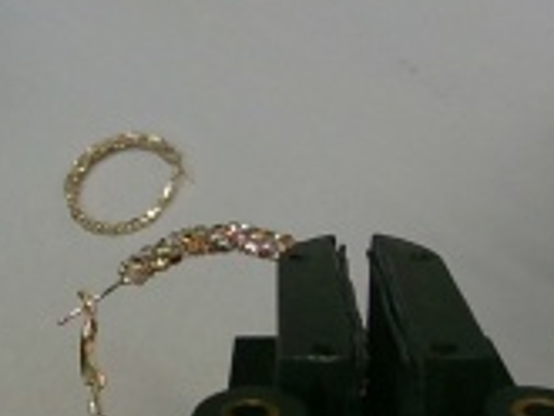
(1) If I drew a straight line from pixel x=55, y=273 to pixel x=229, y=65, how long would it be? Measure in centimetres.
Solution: 11.0 cm
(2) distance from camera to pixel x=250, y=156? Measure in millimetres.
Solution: 267 mm
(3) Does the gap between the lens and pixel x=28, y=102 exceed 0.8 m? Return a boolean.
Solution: false
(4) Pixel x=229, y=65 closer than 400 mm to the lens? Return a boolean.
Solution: true
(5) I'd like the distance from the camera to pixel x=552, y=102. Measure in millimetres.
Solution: 261 mm
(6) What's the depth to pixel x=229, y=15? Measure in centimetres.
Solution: 31.9 cm
